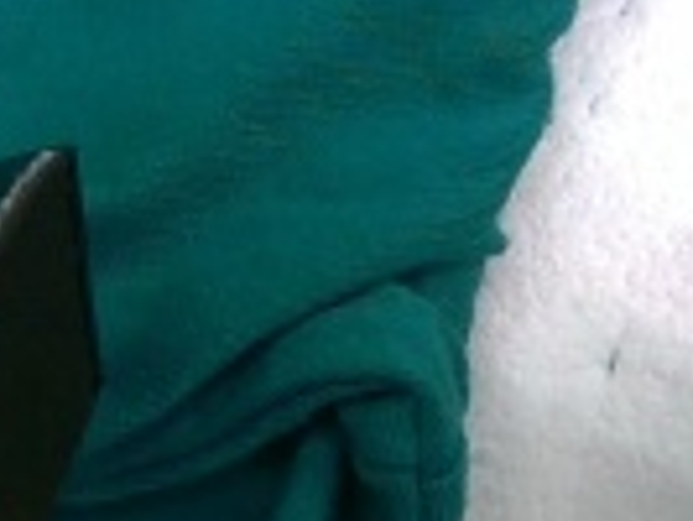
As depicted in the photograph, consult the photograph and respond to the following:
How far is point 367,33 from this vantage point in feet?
0.494

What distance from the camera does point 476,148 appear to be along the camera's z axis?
0.431 feet

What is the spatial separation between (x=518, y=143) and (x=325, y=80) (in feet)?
0.091

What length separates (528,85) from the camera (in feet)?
0.461

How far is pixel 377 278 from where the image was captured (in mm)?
118

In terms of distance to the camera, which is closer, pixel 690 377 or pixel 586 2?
pixel 690 377

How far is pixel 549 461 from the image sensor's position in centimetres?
11.5

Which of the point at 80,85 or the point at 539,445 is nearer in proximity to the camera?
the point at 539,445

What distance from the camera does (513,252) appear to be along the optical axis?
0.126 m

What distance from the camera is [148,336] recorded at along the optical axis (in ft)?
0.386

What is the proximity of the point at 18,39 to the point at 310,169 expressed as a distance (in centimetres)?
5.6

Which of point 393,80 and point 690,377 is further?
point 393,80

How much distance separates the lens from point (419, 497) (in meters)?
0.101

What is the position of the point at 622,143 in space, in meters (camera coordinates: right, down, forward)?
(0.033, -0.014, 0.136)

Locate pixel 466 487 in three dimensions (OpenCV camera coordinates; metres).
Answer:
(0.012, 0.022, 0.110)

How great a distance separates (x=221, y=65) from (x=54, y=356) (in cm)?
6.4

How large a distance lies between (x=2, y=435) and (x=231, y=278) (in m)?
0.040

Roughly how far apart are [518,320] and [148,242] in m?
0.043

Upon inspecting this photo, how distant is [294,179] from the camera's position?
0.446 feet

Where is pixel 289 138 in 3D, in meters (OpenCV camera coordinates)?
(-0.007, -0.015, 0.141)

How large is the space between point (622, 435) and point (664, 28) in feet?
0.188
